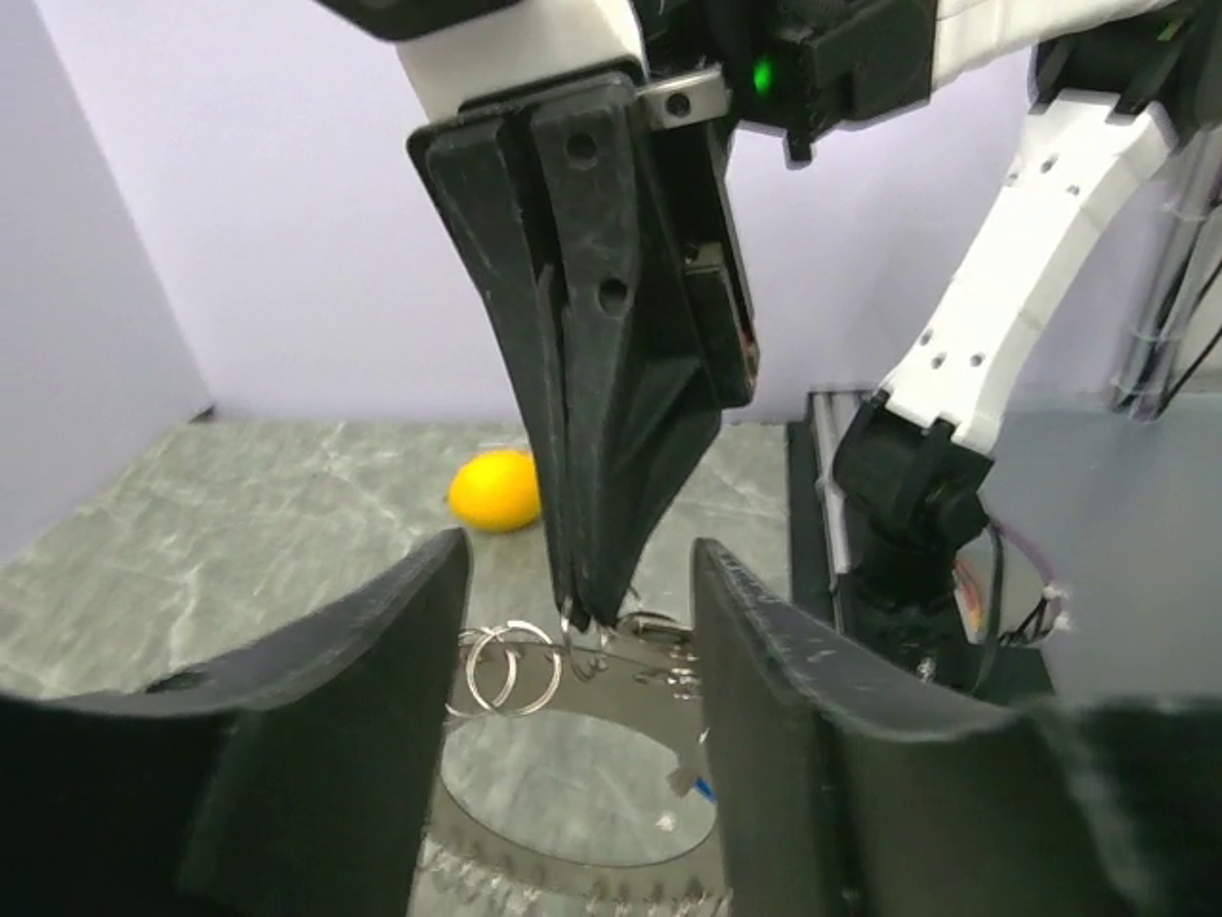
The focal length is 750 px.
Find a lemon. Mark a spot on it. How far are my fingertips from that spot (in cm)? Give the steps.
Where the fingertips would meet: at (578, 552), depth: about 14.9 cm
Lemon: at (493, 488), depth: about 62.5 cm
Forward = object depth - fingertip depth = 62.5 - 14.9 = 47.6 cm
Right of the fingertips: about -9.0 cm
Down from the fingertips: about 0.3 cm
Distance = sqrt(forward^2 + right^2 + down^2) = sqrt(47.6^2 + (-9.0)^2 + 0.3^2) = 48.4 cm
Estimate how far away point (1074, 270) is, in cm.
41.6
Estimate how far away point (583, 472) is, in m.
0.180
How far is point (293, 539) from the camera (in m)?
0.673
